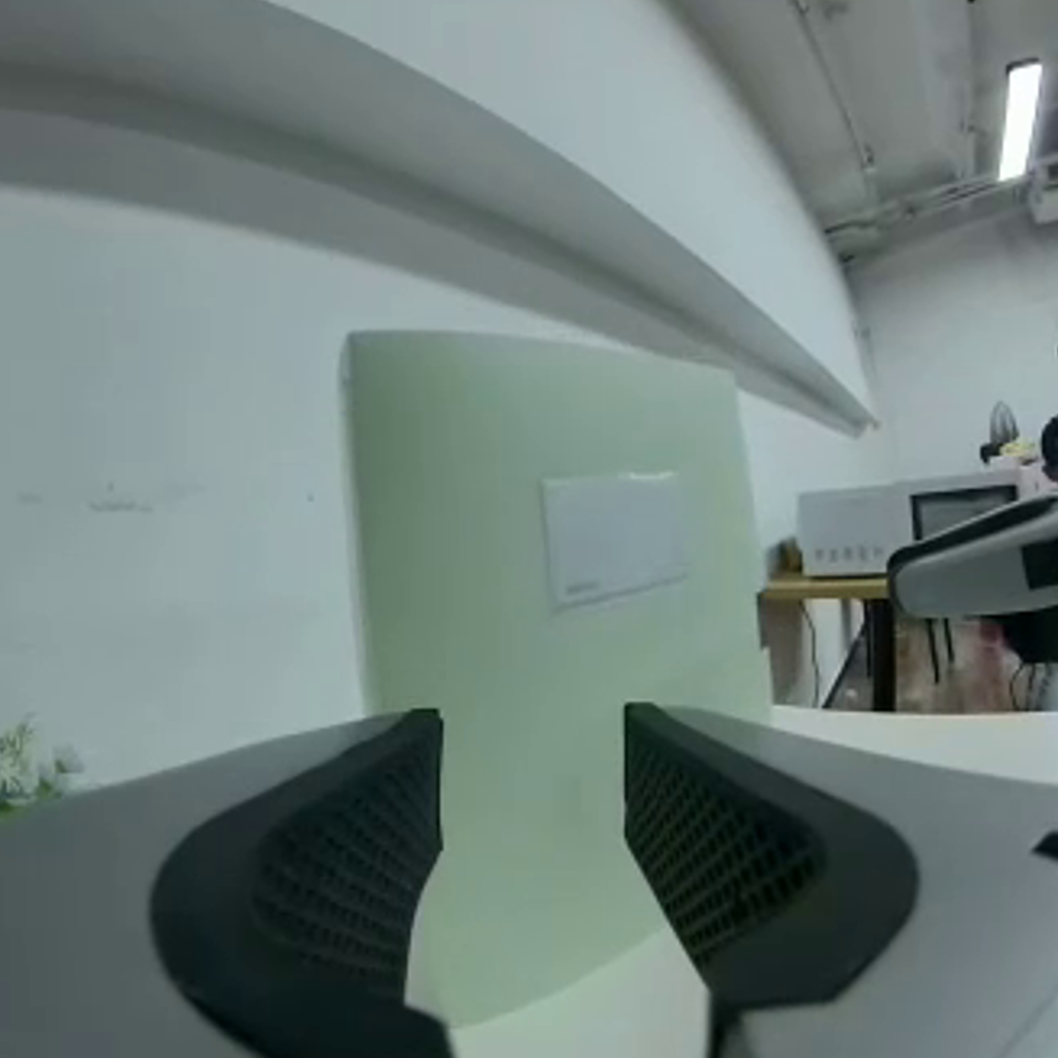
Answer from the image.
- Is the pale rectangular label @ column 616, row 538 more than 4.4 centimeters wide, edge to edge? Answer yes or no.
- Yes
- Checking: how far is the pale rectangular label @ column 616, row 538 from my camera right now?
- Roughly 0.226 meters from the viewpoint.
